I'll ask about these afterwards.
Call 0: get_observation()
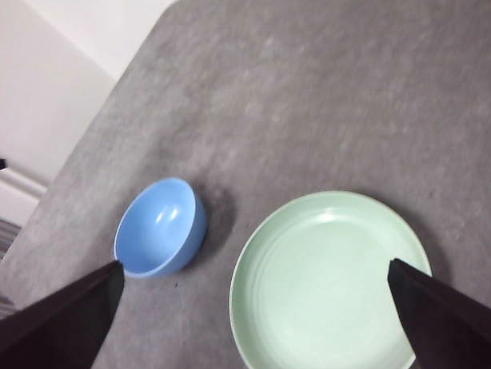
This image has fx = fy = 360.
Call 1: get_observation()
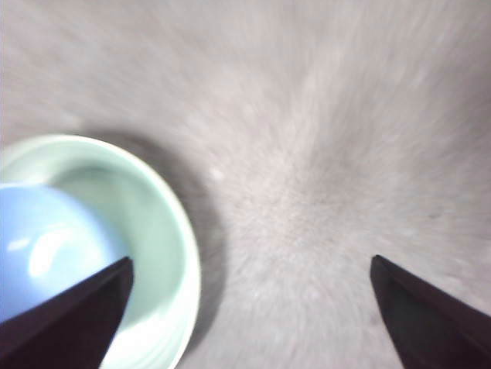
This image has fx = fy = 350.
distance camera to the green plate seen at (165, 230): 9.5 inches
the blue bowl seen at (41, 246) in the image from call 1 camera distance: 10.0 inches
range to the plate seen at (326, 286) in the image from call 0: 14.1 inches
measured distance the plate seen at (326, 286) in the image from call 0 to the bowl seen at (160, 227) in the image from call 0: 10.3 inches
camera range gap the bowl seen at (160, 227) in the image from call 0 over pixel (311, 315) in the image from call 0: 6.6 inches
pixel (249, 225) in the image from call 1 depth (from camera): 9.4 inches
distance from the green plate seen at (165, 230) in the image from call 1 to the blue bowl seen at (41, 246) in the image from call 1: 3.7 inches
